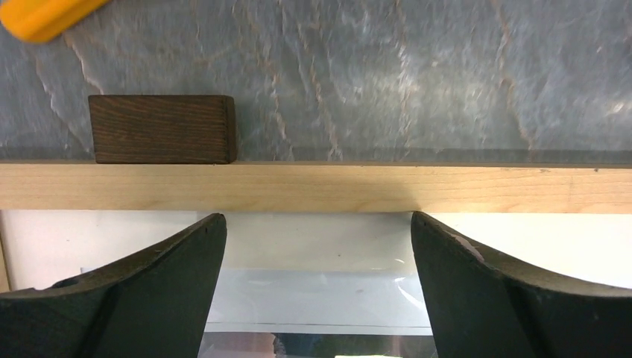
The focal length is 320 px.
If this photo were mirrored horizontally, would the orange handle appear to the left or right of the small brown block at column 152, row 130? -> right
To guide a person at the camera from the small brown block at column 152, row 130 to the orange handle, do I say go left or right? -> left
